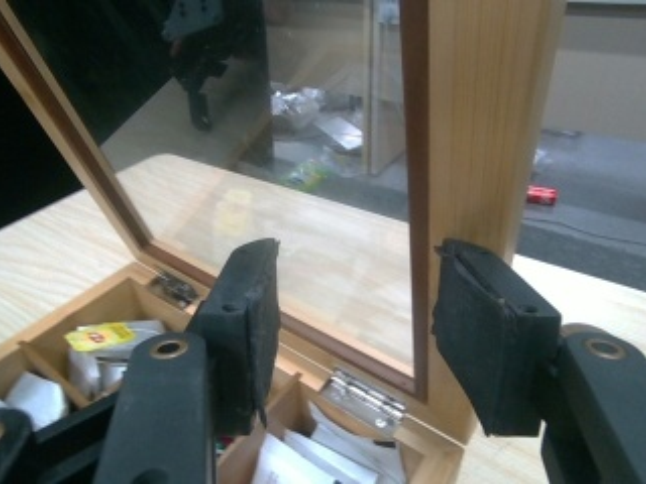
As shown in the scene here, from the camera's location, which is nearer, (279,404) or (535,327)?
(535,327)

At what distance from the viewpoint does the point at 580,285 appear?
357mm

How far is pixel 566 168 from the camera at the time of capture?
5.775 ft

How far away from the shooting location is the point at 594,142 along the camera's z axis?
193.0 cm

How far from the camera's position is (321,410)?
20.6 cm

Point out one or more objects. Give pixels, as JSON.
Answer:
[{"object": "glass lid", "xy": [295, 182]}]

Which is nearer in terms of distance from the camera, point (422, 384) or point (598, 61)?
point (422, 384)

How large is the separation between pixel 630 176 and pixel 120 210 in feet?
6.396

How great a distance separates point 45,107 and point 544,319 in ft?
0.742

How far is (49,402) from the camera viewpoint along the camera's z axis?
0.676ft

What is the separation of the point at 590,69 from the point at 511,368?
148.9 cm

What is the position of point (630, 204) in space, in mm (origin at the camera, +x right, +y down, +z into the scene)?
(1080, -131, 1540)

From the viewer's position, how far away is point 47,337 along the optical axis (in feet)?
0.795

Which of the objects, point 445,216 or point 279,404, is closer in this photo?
point 445,216

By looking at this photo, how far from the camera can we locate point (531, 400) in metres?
0.072

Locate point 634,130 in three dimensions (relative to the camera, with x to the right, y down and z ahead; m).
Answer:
(0.917, -0.330, 1.290)

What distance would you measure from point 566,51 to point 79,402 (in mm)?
1470

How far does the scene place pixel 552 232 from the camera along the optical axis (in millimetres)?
1429
